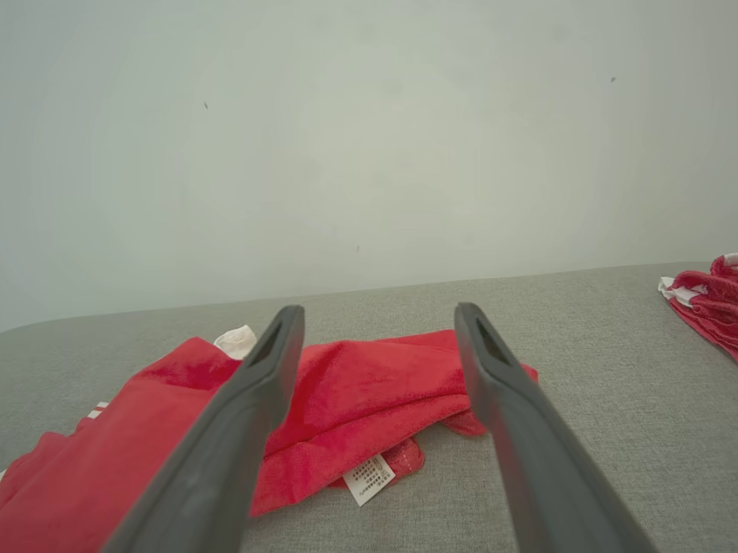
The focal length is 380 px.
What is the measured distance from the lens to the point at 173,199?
2.122 ft

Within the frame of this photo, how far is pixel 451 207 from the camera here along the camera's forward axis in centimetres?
58.5

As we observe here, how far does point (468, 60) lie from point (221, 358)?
49.2 centimetres

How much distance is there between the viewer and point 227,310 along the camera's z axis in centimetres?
47.3

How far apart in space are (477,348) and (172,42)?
25.90 inches

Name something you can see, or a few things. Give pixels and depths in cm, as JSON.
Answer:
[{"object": "garment", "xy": [360, 400], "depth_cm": 21.3}]

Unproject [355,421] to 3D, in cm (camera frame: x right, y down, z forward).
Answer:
(-0.8, 8.4, 21.4)

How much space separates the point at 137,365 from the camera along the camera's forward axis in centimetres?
37.2

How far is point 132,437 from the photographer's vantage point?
205mm

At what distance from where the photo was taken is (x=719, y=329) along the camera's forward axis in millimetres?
278

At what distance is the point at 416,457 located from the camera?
21.1 centimetres

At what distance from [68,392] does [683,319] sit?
0.560 meters

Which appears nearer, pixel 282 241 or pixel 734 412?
pixel 734 412

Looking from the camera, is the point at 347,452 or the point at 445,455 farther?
the point at 445,455

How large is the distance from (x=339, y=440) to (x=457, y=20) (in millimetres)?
532

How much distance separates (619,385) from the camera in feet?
0.810

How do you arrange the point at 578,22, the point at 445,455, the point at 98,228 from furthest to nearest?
the point at 98,228, the point at 578,22, the point at 445,455

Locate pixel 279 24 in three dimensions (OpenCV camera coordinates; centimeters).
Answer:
(-12.0, -33.8, 53.1)
